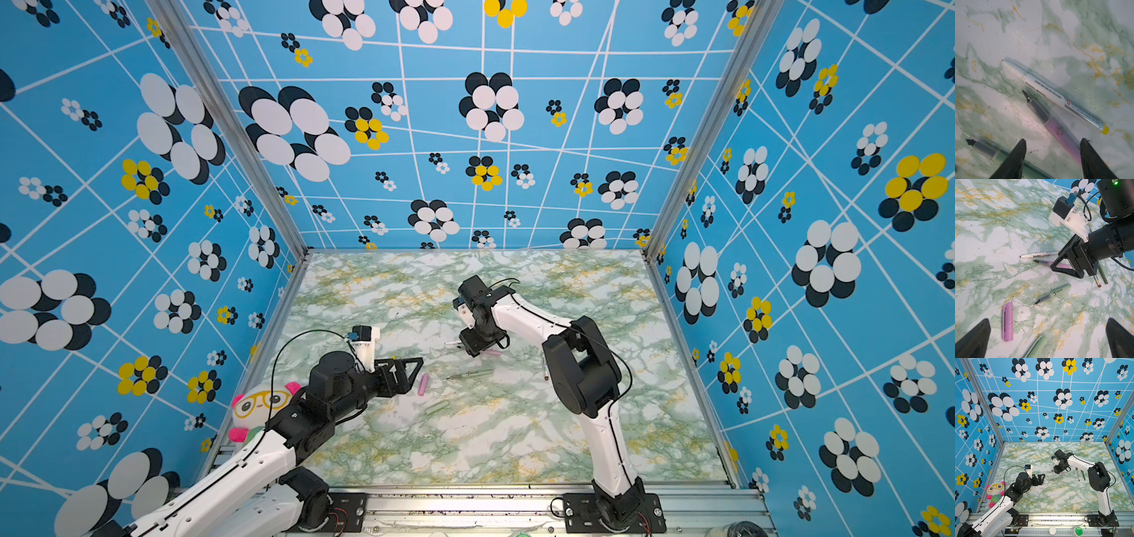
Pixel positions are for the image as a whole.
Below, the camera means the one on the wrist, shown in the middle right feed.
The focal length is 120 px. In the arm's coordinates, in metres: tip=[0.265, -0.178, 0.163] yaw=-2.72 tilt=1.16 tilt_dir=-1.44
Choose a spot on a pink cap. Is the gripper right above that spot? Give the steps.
Pink cap: at (1007, 321)
Spot straight below the gripper: (997, 335)
Offset right in the image ≈ 0.012 m
Offset up in the image ≈ 0.019 m
Image right, in the arm's axes = (cos(yaw), sin(yaw)) = (cos(-2.72), sin(-2.72)) = (-0.912, -0.409)
Image up, in the arm's axes = (-sin(yaw), cos(yaw)) = (0.409, -0.912)
Move = offset right × image right + offset up × image up = 0.012 × (-0.912, -0.409) + 0.019 × (0.409, -0.912) = (-0.003, -0.022) m
New position = tip + move = (0.265, -0.178) + (-0.003, -0.022) = (0.262, -0.200) m
Distance to move = √((-0.003)² + (-0.022)²) = 0.022 m
Lined up (within 0.02 m)? 0.022 ≥ 0.02, so no
